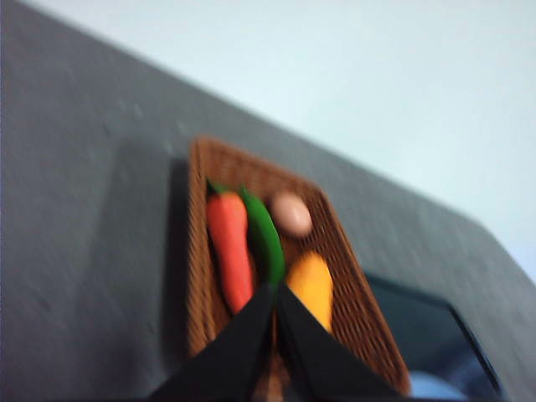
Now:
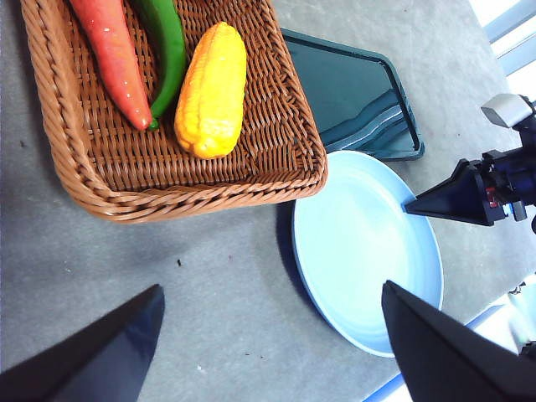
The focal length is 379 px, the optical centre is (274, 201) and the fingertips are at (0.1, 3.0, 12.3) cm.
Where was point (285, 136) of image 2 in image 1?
[366, 349]
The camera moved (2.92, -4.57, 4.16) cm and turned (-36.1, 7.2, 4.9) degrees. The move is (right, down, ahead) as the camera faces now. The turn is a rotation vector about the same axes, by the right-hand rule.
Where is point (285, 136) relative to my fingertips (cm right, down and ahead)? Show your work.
In image 1: (366, 349)
Lens distortion: small
With the camera's turn undone = (366, 349) rotated by (36.1, -7.2, -4.9) degrees = (315, 95)
Disparity in y = 95 - 136 = -41 px
Pixels from centre = 95 - 201 = -106 px
Depth = (focal length * move down - pixels from centre * move ahead) / disparity = (379 * (-4.57) - (-106) * 4.16) / (-41) = (-1732.03 - (-440.96)) / (-41) = -1291.07 / (-41) = 31.5 cm
Right of the camera = (x - centre x) * depth / focal length = (285 - 274) * 31.5 / 379 = 0.9 cm
Down from the camera = (y - centre y) * depth / focal length = (136 - 201) * 31.5 / 379 = -5.4 cm
From the fingertips = (right, down, depth) - fingertips = (0.9, -5.4, 31.5) - (0.1, 3.0, 12.3) = (0.8, -8.4, 19.2) cm
Is that point where the fingertips would close? no
